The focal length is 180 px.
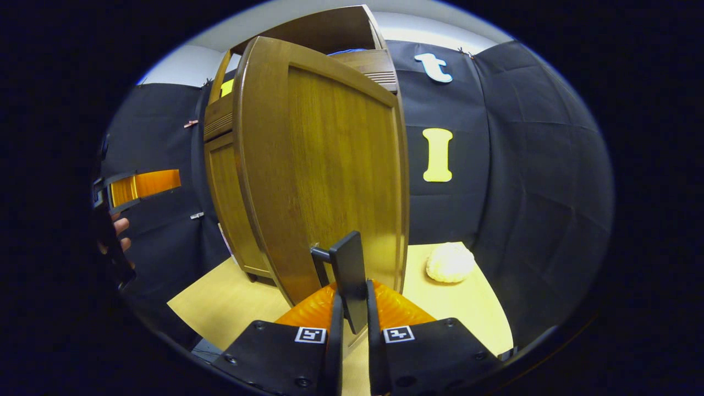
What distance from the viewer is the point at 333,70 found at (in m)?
0.095

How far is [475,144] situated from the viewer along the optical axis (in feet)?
2.055

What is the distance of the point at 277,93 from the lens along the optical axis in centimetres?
7.2

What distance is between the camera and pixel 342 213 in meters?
0.130

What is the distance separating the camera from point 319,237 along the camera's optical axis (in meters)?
0.113

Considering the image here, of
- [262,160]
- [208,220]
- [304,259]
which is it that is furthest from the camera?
[208,220]

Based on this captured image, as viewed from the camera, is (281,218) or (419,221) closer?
(281,218)

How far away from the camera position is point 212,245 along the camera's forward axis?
58.0 centimetres

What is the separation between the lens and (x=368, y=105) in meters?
0.138

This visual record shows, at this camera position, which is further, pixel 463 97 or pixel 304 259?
pixel 463 97

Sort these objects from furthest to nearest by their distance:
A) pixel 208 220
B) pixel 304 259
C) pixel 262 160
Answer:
pixel 208 220
pixel 304 259
pixel 262 160

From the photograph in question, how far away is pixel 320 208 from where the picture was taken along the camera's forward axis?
0.374 ft

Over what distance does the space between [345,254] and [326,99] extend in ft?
0.385

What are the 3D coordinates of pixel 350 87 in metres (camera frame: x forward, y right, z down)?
(0.116, -0.002, -0.106)

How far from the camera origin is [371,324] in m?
0.069

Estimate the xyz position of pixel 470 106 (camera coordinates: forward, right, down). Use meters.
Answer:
(0.573, 0.551, -0.507)

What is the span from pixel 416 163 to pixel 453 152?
18.8 centimetres

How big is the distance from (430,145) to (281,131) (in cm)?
71.5

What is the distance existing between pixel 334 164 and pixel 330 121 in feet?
0.114

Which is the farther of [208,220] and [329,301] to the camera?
[208,220]

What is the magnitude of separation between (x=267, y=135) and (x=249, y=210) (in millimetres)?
43

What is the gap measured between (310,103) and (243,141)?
0.056 metres

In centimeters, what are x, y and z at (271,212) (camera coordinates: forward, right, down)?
(8.2, -4.1, 0.6)
